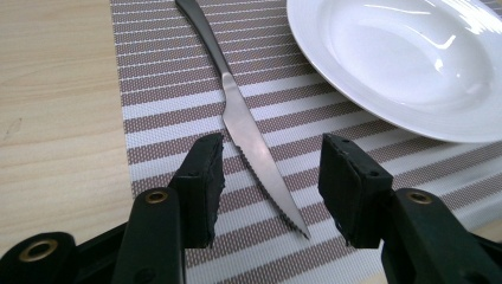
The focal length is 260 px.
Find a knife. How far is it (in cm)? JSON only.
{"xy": [249, 127], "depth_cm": 18.2}
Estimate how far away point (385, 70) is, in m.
0.22
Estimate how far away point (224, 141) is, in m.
0.18
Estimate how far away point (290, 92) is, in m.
0.20
